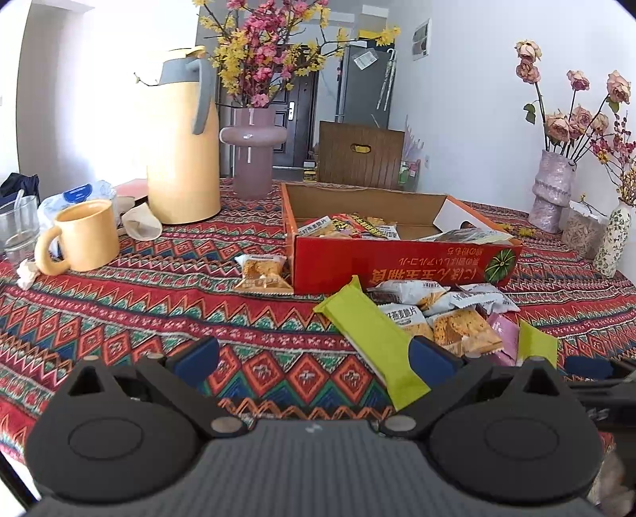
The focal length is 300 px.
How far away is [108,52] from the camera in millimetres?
1847

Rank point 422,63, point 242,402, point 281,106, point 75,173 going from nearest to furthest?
point 242,402
point 422,63
point 75,173
point 281,106

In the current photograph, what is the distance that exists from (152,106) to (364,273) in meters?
0.430

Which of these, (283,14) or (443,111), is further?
(443,111)

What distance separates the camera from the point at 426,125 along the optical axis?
193.5 cm

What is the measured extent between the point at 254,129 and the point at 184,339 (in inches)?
18.36

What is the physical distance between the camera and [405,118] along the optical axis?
2.378 meters

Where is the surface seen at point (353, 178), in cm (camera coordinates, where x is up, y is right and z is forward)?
(40.0, 18.1, 132.9)

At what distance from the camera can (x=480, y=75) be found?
1.163 metres

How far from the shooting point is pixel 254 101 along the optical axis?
19.85 inches

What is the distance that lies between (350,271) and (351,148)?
3.633ft

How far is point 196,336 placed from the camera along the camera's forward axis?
252mm

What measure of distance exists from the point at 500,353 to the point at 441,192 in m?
1.739

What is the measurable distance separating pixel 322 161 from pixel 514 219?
861 mm

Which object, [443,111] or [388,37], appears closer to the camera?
[388,37]

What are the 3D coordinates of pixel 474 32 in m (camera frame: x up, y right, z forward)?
(1.318, 0.903, 1.108)

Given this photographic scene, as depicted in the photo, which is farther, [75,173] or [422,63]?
[75,173]

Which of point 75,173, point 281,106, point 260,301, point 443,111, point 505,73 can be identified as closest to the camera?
point 260,301

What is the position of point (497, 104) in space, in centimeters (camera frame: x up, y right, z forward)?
(77.0, 87.5, 107.0)

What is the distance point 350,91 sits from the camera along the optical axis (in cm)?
276.3

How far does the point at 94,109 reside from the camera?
2106 millimetres

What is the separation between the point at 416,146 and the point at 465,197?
0.912m

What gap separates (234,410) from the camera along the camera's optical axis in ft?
0.621
